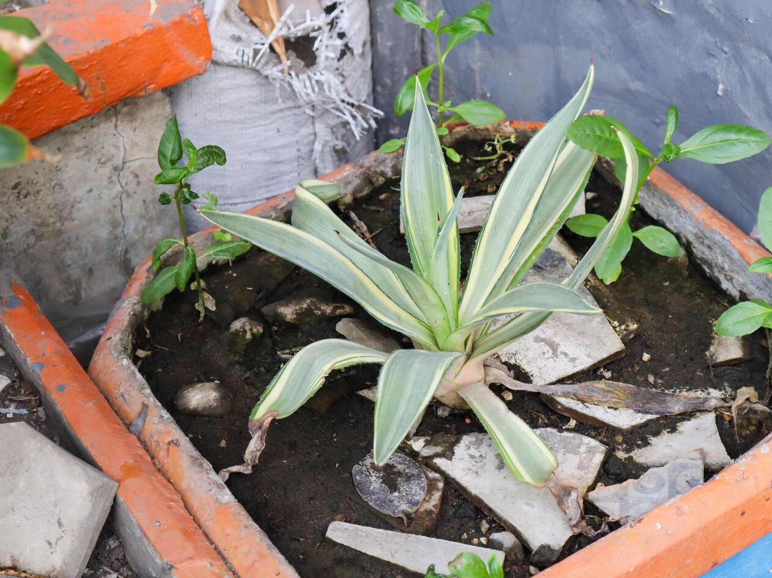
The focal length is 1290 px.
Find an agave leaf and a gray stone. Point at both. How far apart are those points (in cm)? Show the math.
Agave leaf: at (517, 204), depth ≈ 108.5 cm
Gray stone: at (514, 493), depth ≈ 105.1 cm
Gap in the image plane ≈ 23.7 cm
Depth gap = 108.5 - 105.1 = 3.4 cm
Distance = √(gap in the image plane² + depth gap²) = √(23.7² + 3.4²) = 23.9 cm
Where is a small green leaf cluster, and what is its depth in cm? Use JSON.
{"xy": [692, 149], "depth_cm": 111.6}
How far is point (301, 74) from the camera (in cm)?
141.9
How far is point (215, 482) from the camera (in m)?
1.03
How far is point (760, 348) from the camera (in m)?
1.17
